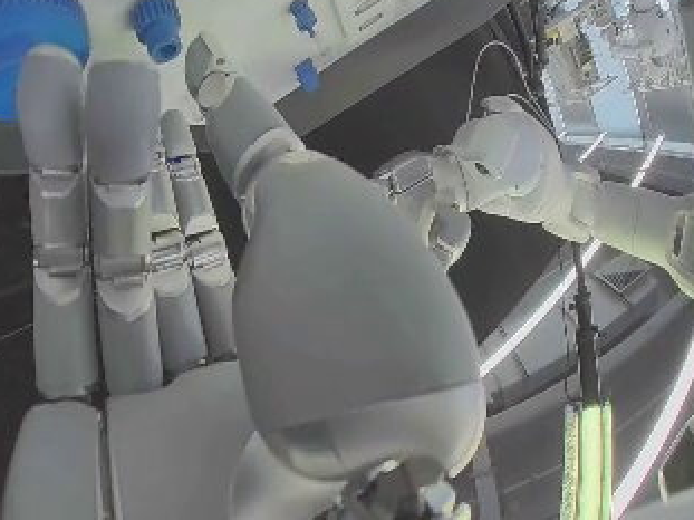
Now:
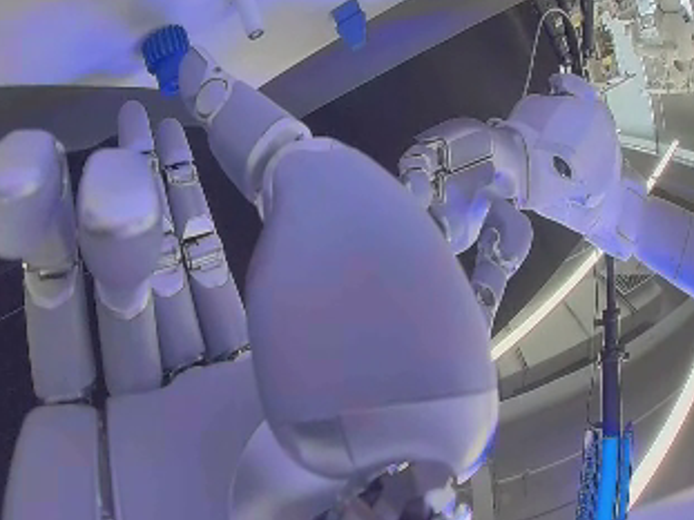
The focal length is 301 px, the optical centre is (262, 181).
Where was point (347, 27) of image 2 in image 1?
[304, 78]
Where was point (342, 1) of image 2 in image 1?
[300, 61]
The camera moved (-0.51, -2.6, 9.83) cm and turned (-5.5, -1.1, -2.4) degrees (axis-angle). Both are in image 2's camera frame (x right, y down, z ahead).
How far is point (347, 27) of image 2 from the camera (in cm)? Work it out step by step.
In image 1: (304, 78)
Lens distortion: too large to triangulate
Depth by eye ~ 18.1 cm
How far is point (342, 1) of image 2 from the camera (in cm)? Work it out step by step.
In image 1: (300, 61)
Lens distortion: too large to triangulate
Depth by eye ~ 17.8 cm
